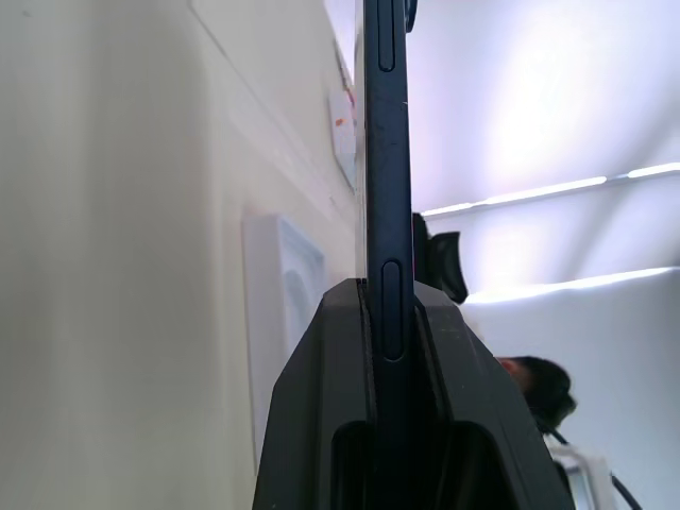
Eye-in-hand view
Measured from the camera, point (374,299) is 7.3 cm away.
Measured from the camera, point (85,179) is 12.4 cm away.
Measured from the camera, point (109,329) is 12.2 cm away.
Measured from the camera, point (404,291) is 7.4 cm away.
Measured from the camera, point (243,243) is 22.2 cm away.
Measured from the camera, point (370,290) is 7.4 cm away.
